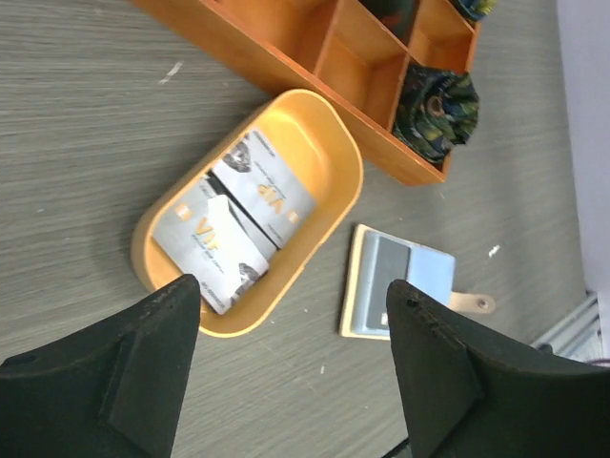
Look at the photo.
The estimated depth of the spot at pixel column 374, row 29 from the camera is 13.9in.
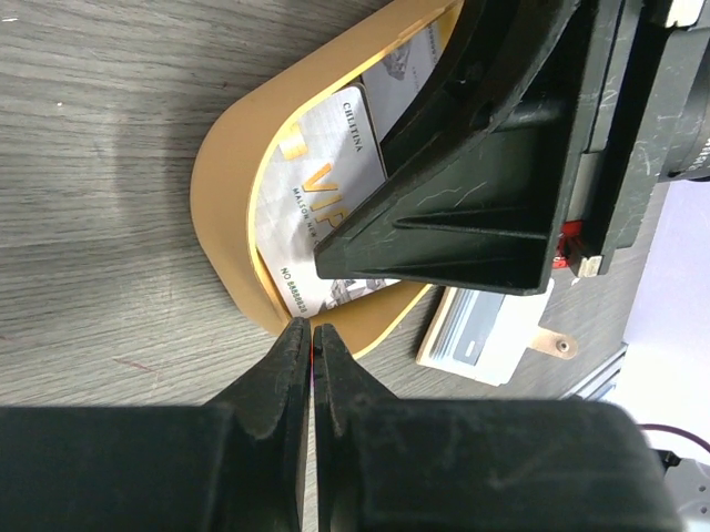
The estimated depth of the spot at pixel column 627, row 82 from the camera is 5.2in.
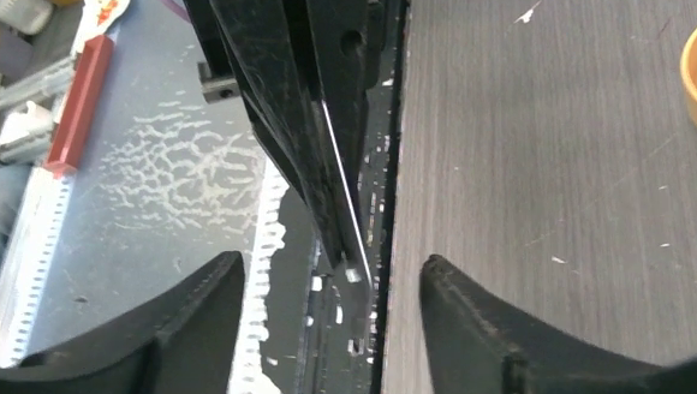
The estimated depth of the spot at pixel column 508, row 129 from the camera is 14.6in.
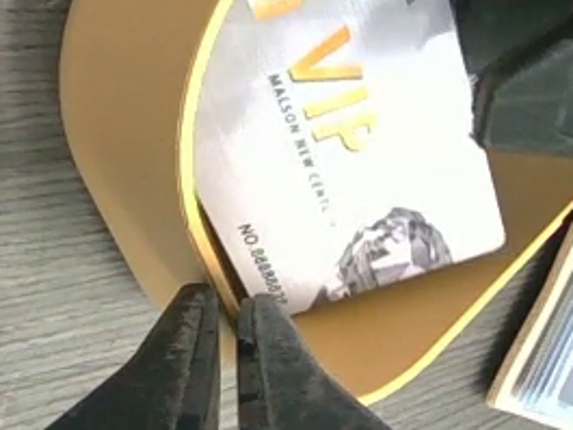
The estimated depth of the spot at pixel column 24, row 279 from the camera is 6.7in.
